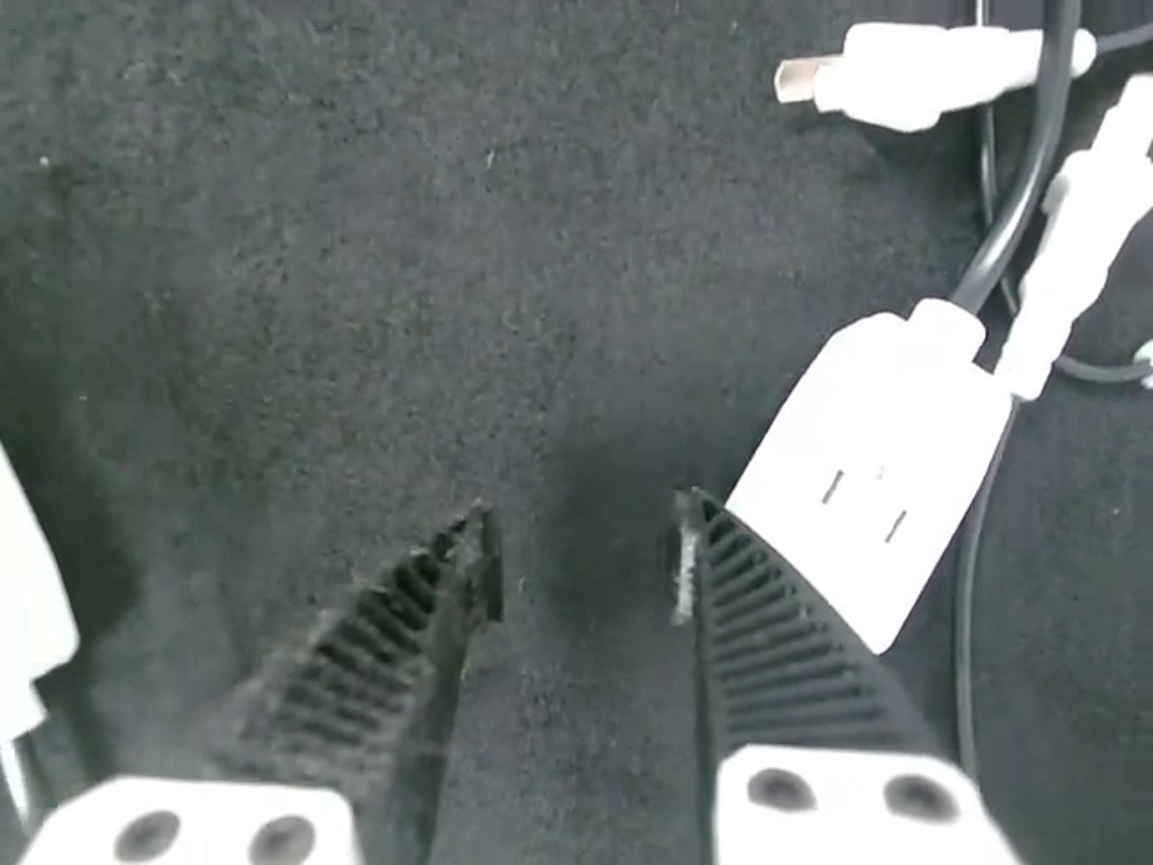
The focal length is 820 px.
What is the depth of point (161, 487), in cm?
14.3
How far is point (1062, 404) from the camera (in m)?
0.15
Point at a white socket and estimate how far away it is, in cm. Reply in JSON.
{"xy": [883, 478], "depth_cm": 13.0}
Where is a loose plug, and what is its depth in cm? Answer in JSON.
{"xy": [919, 72], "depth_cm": 13.1}
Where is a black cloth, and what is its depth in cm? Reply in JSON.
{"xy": [271, 271], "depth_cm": 14.4}
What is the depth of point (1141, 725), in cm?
15.1
